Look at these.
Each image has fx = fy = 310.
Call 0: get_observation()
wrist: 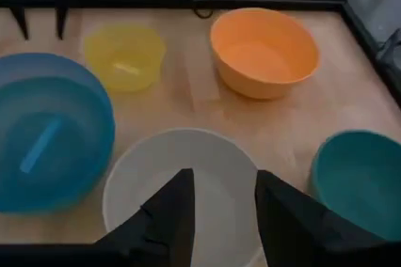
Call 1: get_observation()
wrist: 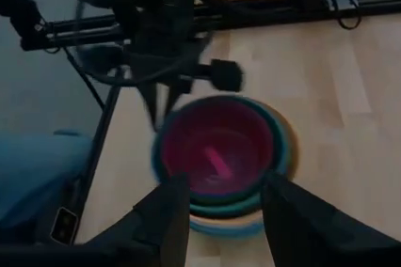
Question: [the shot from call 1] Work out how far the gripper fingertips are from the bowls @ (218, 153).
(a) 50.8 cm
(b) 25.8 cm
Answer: b

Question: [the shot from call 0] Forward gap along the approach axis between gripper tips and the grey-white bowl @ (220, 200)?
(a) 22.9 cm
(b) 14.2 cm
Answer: a

